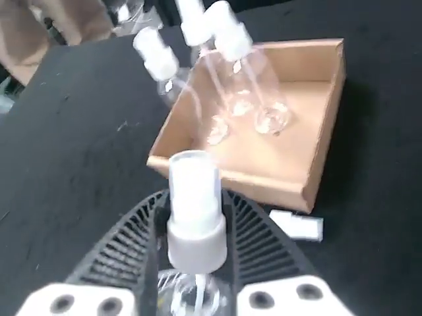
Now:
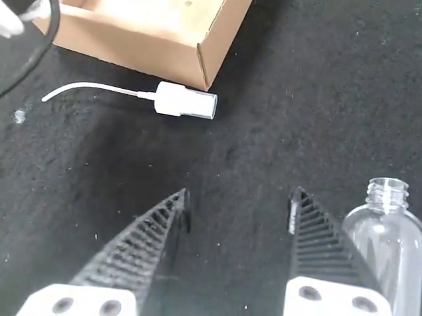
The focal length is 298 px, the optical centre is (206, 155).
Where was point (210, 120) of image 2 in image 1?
[319, 242]
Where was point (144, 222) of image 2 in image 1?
on the gripper
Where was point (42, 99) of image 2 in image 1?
hidden
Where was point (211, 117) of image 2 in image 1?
[320, 240]
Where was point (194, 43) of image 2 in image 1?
[299, 188]
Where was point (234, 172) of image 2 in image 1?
[351, 293]
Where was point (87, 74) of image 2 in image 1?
hidden
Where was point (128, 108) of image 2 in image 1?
hidden
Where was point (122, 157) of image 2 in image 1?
hidden
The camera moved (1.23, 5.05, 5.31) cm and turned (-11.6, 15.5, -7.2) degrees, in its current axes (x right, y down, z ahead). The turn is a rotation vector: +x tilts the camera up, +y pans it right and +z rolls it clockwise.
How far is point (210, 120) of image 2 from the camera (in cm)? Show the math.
Match in image 1: (319, 242)
Lens distortion: small
Corrected for the turn = (319, 242) rotated by (11.6, -15.5, 7.2) degrees = (224, 183)
Shift in y = 183 - 120 = 63 px
Pixels from centre = 183 - 155 = 28 px
Depth = (focal length * move down - pixels from centre * move ahead) / shift = (298 * 5.05 - 28 * 5.31) / 63 = (1504.9 - 148.68) / 63 = 1356.22 / 63 = 21.5 cm
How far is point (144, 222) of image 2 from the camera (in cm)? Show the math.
Match in image 1: it moves with the camera, so can't triangulate
Estimated depth: about 10.7 cm
